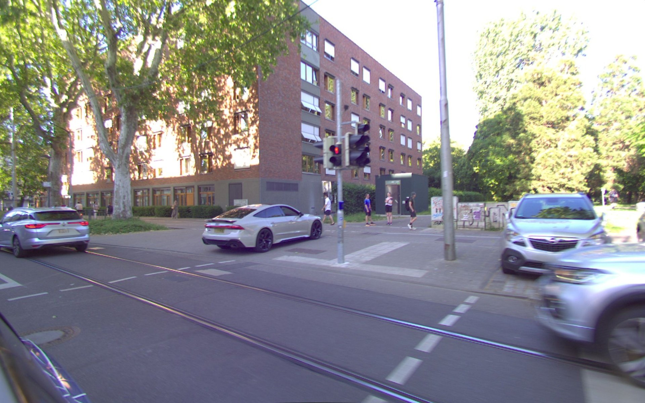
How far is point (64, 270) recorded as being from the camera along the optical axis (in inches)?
316

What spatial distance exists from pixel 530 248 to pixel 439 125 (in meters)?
3.64

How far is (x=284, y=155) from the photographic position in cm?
3065

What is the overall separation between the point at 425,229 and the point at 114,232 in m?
14.9

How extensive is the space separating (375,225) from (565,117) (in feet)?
93.6

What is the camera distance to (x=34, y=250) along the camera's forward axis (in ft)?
29.9

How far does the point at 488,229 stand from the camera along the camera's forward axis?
14.5m

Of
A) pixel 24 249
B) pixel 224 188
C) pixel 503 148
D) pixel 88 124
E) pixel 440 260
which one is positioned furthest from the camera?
pixel 88 124

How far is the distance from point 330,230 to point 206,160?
66.9 ft

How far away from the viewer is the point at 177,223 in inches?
1050

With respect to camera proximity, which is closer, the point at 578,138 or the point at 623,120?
the point at 578,138

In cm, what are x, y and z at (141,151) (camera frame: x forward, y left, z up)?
(3848, 2016, 548)

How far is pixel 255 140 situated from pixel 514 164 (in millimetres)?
25443

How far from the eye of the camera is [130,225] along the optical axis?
1755 centimetres

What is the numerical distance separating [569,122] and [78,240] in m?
41.9

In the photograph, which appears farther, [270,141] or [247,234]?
[270,141]

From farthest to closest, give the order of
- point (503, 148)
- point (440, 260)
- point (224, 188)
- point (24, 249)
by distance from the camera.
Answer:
point (503, 148) > point (224, 188) > point (24, 249) > point (440, 260)

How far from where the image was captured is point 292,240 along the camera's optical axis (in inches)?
455

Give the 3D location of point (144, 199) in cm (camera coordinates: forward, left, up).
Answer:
(3913, 2015, 7)

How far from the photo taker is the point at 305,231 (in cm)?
1212

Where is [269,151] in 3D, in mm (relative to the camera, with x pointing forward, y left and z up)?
(29002, 4119, 4122)

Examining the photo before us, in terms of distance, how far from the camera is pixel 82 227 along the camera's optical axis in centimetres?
993

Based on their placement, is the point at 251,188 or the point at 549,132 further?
the point at 549,132
